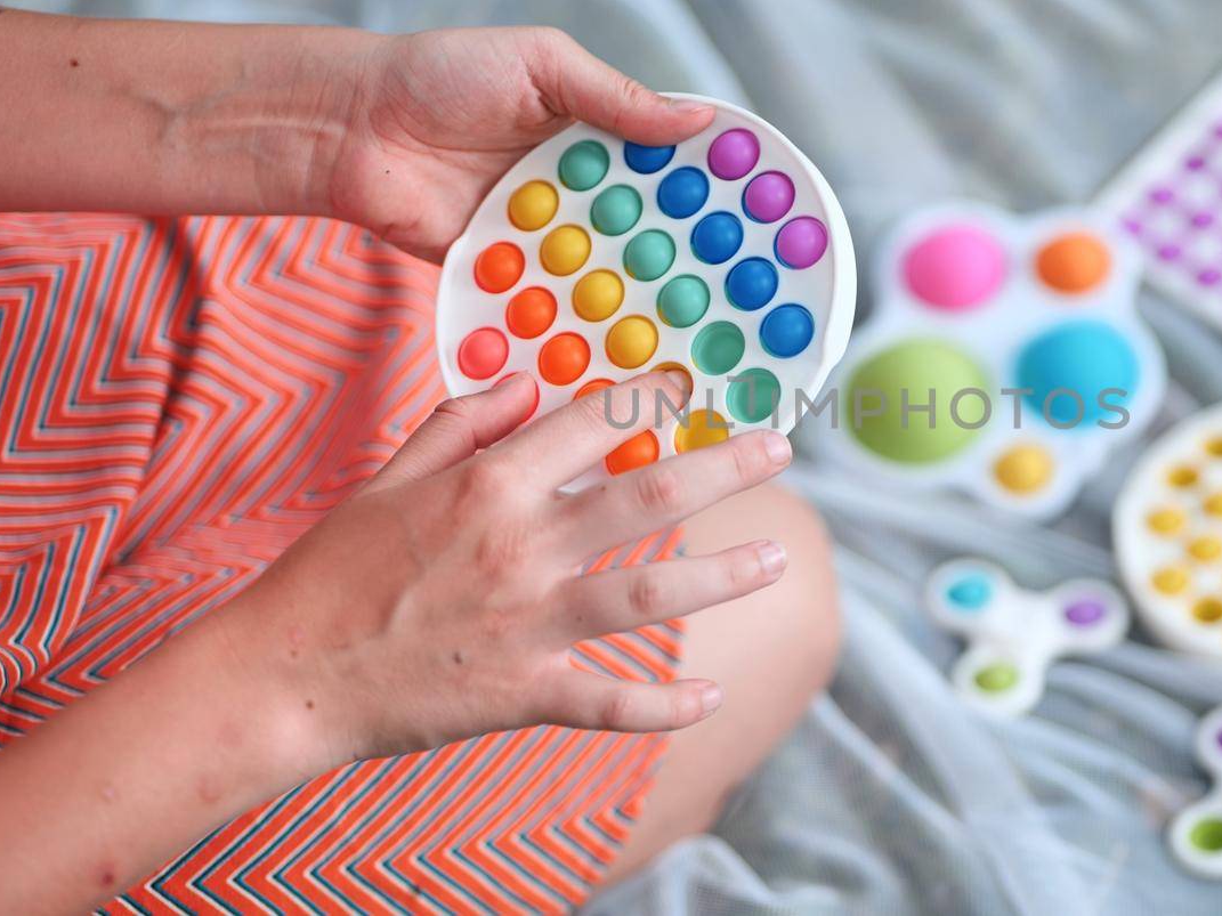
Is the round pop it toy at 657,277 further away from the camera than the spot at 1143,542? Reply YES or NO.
NO
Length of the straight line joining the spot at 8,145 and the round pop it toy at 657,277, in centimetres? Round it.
19 cm
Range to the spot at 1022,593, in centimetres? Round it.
74 cm
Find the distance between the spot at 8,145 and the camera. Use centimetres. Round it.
60 cm
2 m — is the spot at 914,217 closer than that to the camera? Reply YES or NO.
YES
